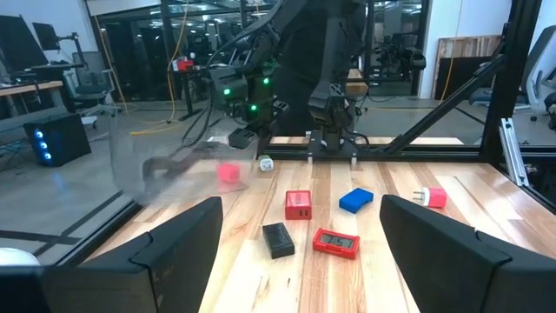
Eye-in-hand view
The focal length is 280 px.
If the next step is backing off from the digital display at (340, 242), which way, left or right in the camera image, should the gripper head?
[A] right [B] left
-> B
If a vertical line through the gripper splits the frame and I delete the piece lacking the blue block at (354, 200), is it the left or right piece that gets deleted?
[A] right [B] left
-> B
